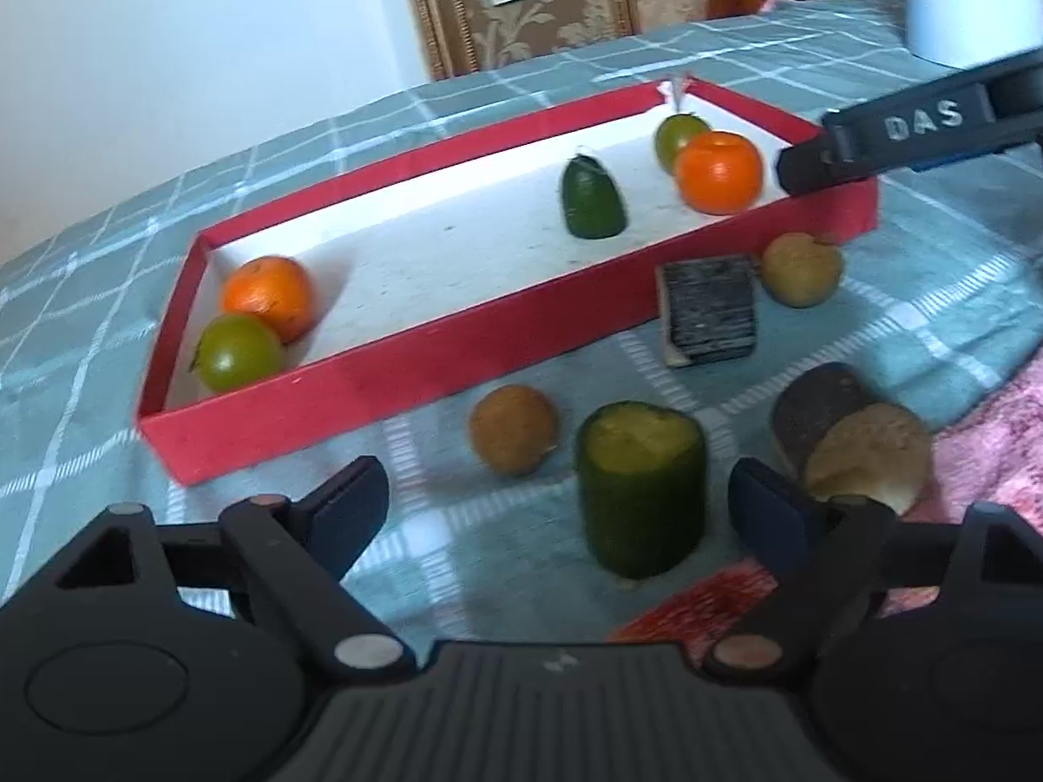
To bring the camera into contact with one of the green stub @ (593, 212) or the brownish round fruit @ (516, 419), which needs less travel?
The brownish round fruit.
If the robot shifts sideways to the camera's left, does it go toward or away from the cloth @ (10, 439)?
Toward.
